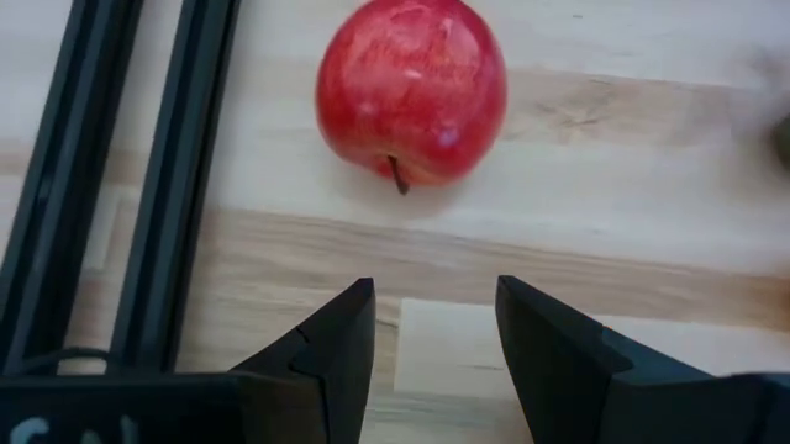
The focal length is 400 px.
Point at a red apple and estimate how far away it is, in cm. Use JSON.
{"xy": [412, 85], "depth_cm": 14.6}
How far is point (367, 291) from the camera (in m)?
0.097
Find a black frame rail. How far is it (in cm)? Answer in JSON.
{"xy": [45, 252], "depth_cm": 18.4}
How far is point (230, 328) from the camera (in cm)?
19.7
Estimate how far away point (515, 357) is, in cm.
9.3
